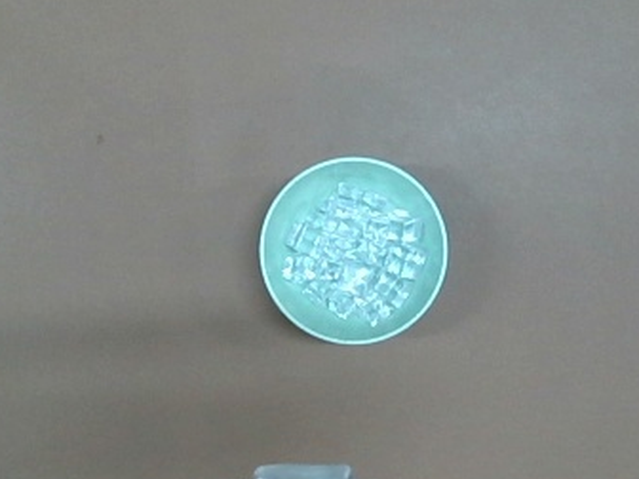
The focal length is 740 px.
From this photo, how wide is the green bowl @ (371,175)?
Approx. 5 inches
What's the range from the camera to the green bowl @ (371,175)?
Approx. 21 inches
